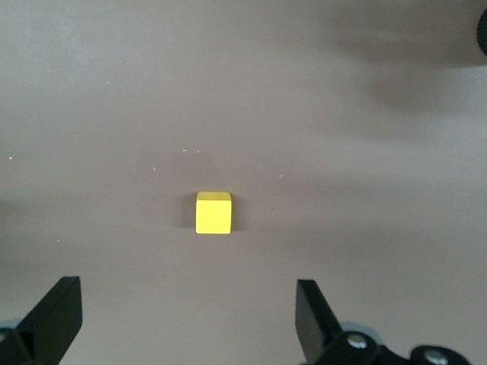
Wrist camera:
In this image, the depth of the block is roughly 0.518 m.
The horizontal offset in the image from the tool tip to the block is 0.011 m right.
